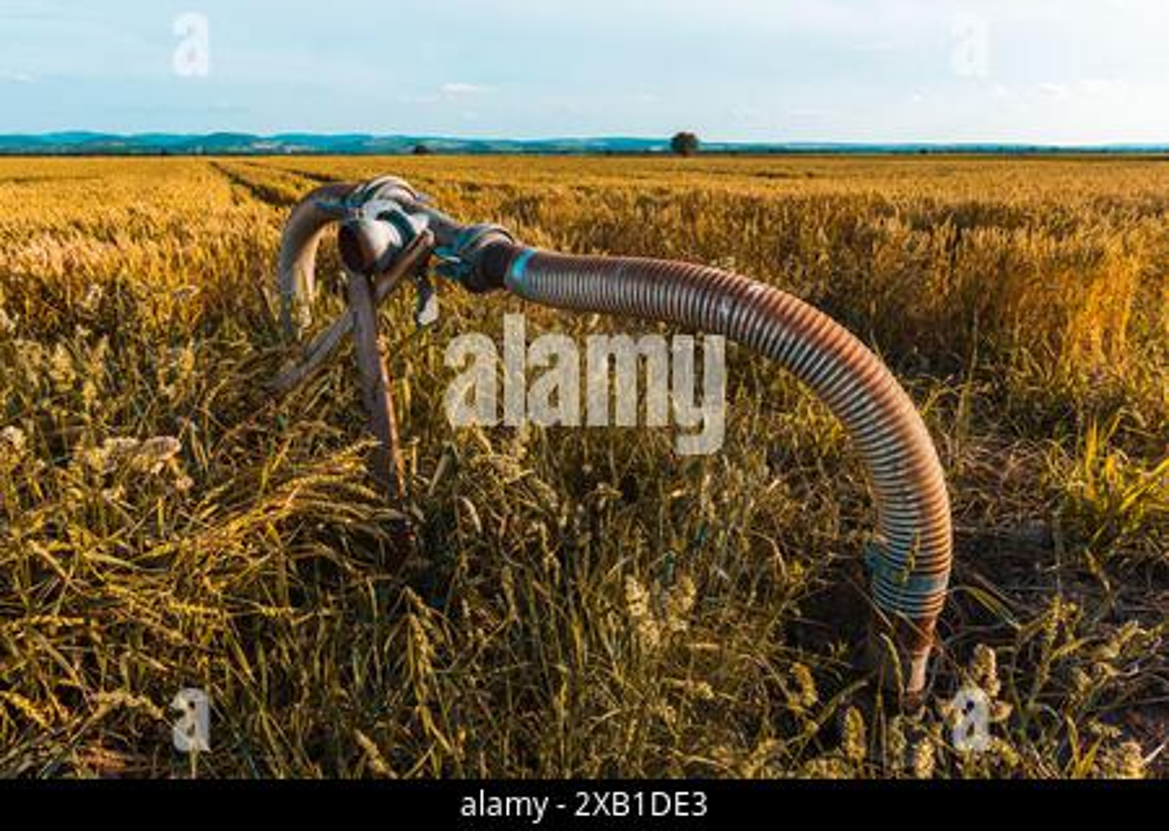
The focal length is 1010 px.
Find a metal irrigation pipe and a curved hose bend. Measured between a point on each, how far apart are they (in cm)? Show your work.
Metal irrigation pipe: pixel (661, 297), depth ≈ 196.3 cm
Curved hose bend: pixel (827, 375), depth ≈ 185.2 cm
Gap in the image plane ≈ 33.5 cm
Depth gap = 196.3 − 185.2 = 11.1 cm
Straight-line distance = √(gap in the image plane² + depth gap²) = √(33.5² + 11.1²) = 35.3 cm
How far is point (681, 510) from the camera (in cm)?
249.1
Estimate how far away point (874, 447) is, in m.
1.87
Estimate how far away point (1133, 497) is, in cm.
248.6
